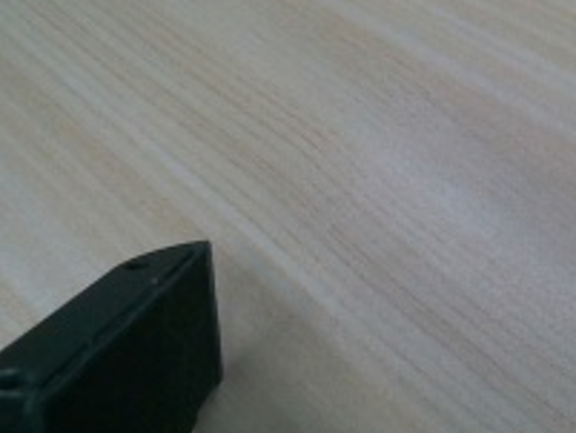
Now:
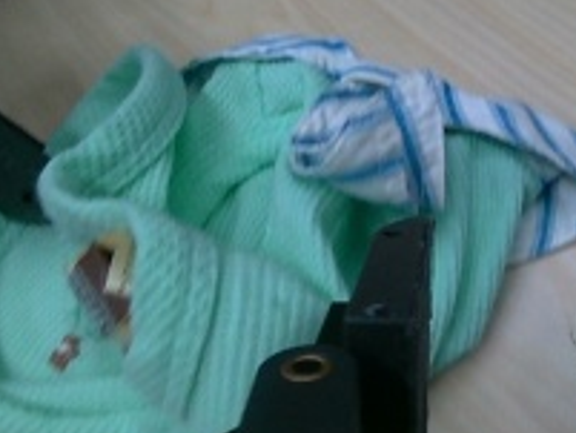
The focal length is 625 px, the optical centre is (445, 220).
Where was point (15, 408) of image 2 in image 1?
out of view
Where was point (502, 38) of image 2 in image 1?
out of view
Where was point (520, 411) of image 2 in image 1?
out of view
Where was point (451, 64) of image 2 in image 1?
out of view
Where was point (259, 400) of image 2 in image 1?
on the gripper
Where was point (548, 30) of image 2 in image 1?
out of view
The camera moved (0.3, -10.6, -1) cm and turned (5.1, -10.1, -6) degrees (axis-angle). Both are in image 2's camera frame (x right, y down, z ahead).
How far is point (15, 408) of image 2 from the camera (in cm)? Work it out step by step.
Same point in image 1: out of view, so can't triangulate
Estimated depth: about 16.2 cm
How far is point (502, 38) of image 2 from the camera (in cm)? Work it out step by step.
Same point in image 1: out of view, so can't triangulate
Estimated depth: about 23.8 cm
